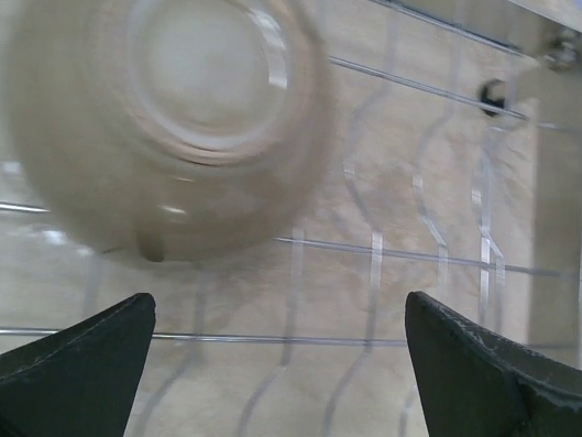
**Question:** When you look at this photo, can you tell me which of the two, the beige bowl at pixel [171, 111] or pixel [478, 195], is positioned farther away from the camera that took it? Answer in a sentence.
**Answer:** Depth comparison of the beige bowl at pixel [171, 111] and pixel [478, 195]: the farther is pixel [478, 195].

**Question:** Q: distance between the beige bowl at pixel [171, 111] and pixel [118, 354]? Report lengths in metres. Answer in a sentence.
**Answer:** The segment joining the beige bowl at pixel [171, 111] and pixel [118, 354] has a length of 0.067 m.

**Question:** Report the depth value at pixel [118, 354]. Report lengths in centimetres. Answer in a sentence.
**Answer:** The range from the camera to pixel [118, 354] is 11.8 cm.

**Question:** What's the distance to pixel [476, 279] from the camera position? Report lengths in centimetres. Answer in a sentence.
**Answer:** Pixel [476, 279] has a depth from the camera of 27.3 cm.

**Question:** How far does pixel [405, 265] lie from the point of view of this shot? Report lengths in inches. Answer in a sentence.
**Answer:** Pixel [405, 265] lies at roughly 10.0 in from the camera.

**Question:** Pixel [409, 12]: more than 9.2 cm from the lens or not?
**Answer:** yes

